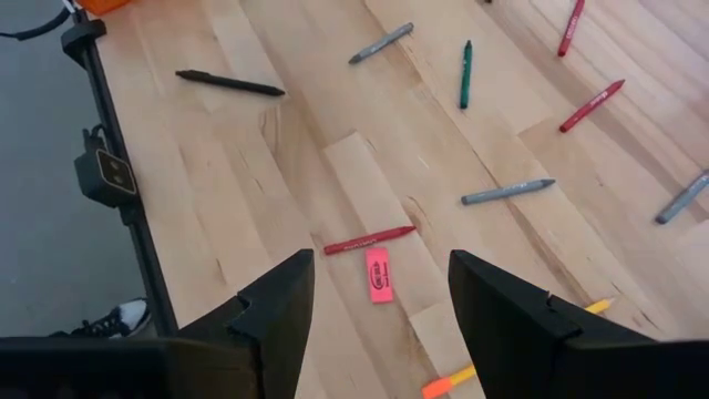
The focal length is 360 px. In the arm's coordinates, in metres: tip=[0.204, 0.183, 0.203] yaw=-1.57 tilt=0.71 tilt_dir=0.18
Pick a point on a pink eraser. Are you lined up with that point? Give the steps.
Pink eraser: pixel (378, 254)
Where the gripper would land if lowered straight down: (400, 305)
Error right in the image ≈ -0.018 m
Error up in the image ≈ 0.046 m
Image right, in the arm's axes = (cos(yaw), sin(yaw)) = (cos(-1.57), sin(-1.57)) = (0.001, -1.000)
Image up, in the arm's axes = (-sin(yaw), cos(yaw)) = (1.000, 0.001)
Move = error right · image right + error up · image up = -0.018 · (0.001, -1.000) + 0.046 · (1.000, 0.001) = (0.046, 0.018) m
New position = tip + move = (0.204, 0.183) + (0.046, 0.018) = (0.250, 0.201) m
Length of the move = √(0.046² + 0.018²) = 0.049 m
Lined up (within 0.02 m)? 0.049 ≥ 0.02, so no
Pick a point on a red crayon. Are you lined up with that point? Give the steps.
Red crayon: pixel (614, 88)
Where the gripper would land if lowered straight down: (400, 305)
Error right in the image ≈ 0.224 m
Error up in the image ≈ 0.213 m
Image right, in the arm's axes = (cos(yaw), sin(yaw)) = (cos(-1.57), sin(-1.57)) = (0.001, -1.000)
Image up, in the arm's axes = (-sin(yaw), cos(yaw)) = (1.000, 0.001)
Move = error right · image right + error up · image up = 0.224 · (0.001, -1.000) + 0.213 · (1.000, 0.001) = (0.213, -0.224) m
New position = tip + move = (0.204, 0.183) + (0.213, -0.224) = (0.417, -0.041) m
Length of the move = √(0.213² + (-0.224)²) = 0.309 m
Lined up (within 0.02 m)? 0.309 ≥ 0.02, so no
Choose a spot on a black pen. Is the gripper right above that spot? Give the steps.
Black pen: pixel (193, 75)
Where the gripper would land if lowered straight down: (400, 305)
Error right in the image ≈ -0.240 m
Error up in the image ≈ 0.269 m
Image right, in the arm's axes = (cos(yaw), sin(yaw)) = (cos(-1.57), sin(-1.57)) = (0.001, -1.000)
Image up, in the arm's axes = (-sin(yaw), cos(yaw)) = (1.000, 0.001)
Move = error right · image right + error up · image up = -0.240 · (0.001, -1.000) + 0.269 · (1.000, 0.001) = (0.269, 0.240) m
New position = tip + move = (0.204, 0.183) + (0.269, 0.240) = (0.473, 0.423) m
Length of the move = √(0.269² + 0.240²) = 0.361 m
Lined up (within 0.02 m)? 0.361 ≥ 0.02, so no
